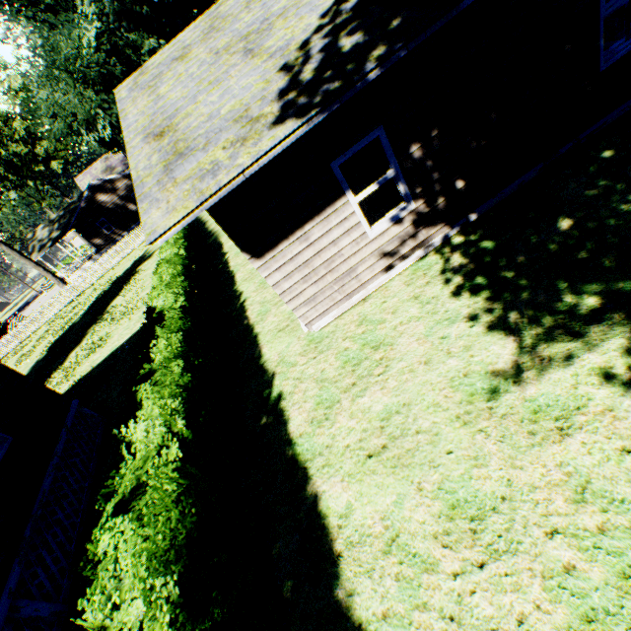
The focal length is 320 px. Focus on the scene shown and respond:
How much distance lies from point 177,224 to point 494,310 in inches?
185

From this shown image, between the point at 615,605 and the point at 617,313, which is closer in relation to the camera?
the point at 615,605

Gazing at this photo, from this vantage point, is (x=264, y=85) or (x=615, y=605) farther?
(x=264, y=85)

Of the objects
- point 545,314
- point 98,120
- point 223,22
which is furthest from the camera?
point 98,120

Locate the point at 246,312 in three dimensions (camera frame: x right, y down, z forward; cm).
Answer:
(-202, -10, 930)

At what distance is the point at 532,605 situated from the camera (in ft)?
8.99

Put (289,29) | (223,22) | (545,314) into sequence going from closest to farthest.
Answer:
(545,314) < (289,29) < (223,22)

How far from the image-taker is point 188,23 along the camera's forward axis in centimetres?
1573

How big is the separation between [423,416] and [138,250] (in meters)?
31.3

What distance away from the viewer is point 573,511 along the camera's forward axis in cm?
299

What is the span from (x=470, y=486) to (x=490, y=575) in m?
0.78

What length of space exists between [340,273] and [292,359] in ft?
6.81

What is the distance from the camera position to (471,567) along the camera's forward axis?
10.2 feet

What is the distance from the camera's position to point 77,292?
2969cm

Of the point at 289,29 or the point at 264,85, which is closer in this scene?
the point at 264,85

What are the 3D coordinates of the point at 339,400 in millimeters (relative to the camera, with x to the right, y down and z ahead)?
(408, 1440, 5328)

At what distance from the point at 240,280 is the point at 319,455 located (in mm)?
7724

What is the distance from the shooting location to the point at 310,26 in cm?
477

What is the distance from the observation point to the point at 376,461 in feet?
14.1

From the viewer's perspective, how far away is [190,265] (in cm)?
1179

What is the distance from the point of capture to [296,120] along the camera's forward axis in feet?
12.2

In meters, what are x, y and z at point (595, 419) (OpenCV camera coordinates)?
(2.97, 1.10, 3.35)

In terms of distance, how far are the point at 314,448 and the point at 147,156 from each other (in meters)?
5.39
